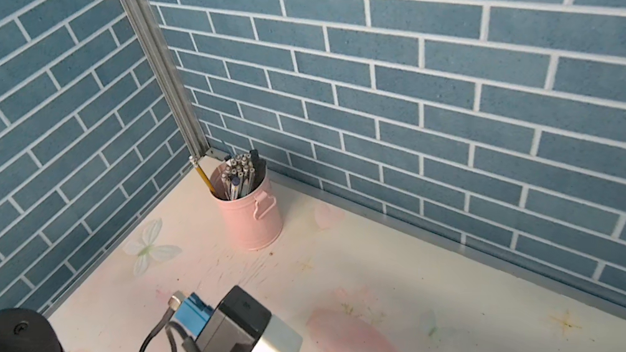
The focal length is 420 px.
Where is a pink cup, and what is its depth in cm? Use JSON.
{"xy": [252, 217], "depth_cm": 63.6}
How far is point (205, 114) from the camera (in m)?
0.86
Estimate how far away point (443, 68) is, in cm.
46.3
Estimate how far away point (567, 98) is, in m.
0.40
